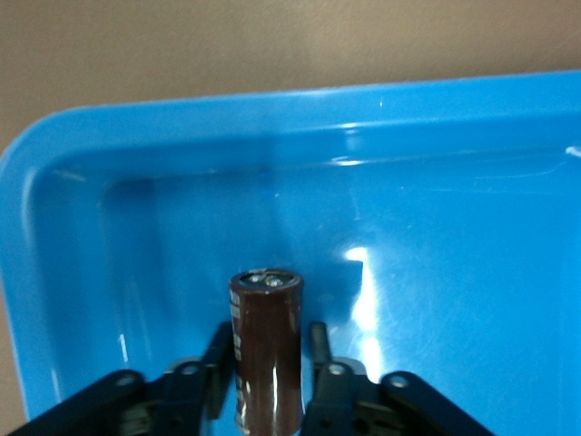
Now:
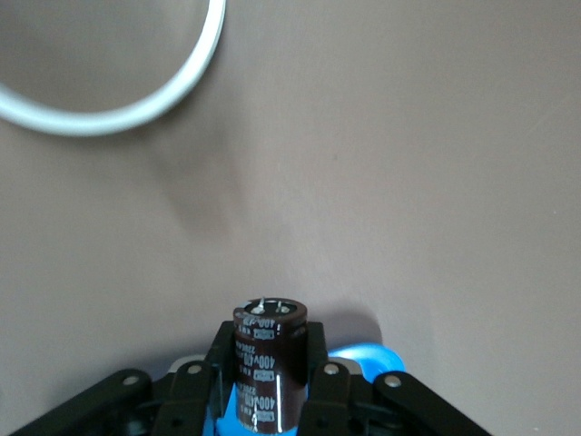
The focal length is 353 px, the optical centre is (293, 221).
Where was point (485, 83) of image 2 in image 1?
out of view
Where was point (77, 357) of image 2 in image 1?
[97, 42]
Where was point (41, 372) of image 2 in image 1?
[32, 59]
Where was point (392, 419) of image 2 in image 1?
on the gripper
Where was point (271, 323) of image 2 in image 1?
moved
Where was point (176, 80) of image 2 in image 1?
out of view
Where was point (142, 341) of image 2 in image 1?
[213, 36]
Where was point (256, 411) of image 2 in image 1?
moved
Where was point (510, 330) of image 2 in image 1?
out of view
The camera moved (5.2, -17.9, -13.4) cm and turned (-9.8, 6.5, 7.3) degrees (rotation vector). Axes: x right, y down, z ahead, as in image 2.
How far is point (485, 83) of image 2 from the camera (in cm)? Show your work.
Same point in image 1: out of view, so can't triangulate
Estimated depth ≈ 24.6 cm
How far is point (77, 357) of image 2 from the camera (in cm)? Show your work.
Same point in image 1: (97, 42)
Lens distortion: small
With the camera's turn undone = (97, 42) rotated by (9.8, -6.5, -7.3) degrees = (-16, -26)
Disparity in y = -26 - 357 = -383 px
Pixels from centre = -26 - 221 = -247 px
Depth = (focal length * move down - pixels from centre * move ahead) / disparity = (353 * (-17.9) - (-247) * (-13.4)) / (-383) = (-6318.7 - 3309.8) / (-383) = -9628.5 / (-383) = 25.1 cm
